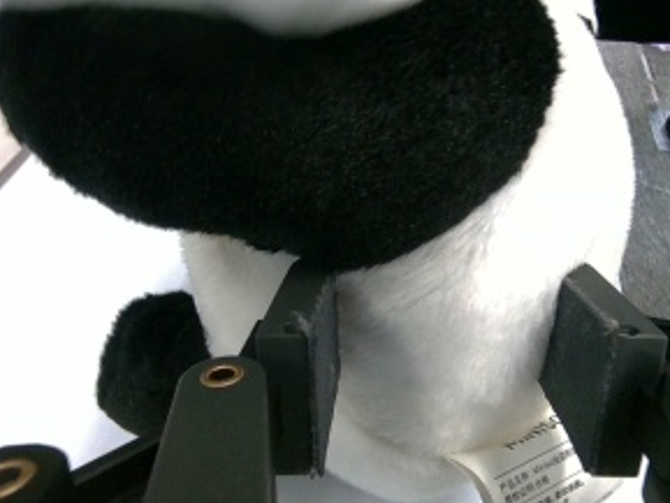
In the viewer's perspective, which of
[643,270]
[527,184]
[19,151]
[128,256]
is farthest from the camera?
[643,270]

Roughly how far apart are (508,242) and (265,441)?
0.162 ft

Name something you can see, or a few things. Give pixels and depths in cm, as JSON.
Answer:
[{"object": "sewn label", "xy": [532, 469], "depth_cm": 8.8}]

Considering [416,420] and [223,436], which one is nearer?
[223,436]

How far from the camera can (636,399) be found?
6.8 cm

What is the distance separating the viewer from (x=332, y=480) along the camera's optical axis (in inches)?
7.14

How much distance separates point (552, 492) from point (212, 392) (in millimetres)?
65

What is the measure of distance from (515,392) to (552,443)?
0.013 meters

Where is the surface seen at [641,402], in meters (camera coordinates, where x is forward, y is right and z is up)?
(0.067, 0.044, -0.022)

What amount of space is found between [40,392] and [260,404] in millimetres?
187

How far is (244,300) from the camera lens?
107 mm

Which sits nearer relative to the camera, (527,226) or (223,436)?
(223,436)

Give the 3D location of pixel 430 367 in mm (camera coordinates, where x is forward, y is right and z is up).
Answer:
(87, 17, -20)

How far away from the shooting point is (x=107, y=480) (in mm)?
65

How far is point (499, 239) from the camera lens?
81 mm

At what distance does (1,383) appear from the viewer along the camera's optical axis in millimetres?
215

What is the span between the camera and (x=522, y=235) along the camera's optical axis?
8.1 cm

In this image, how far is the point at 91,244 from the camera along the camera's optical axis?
255 millimetres
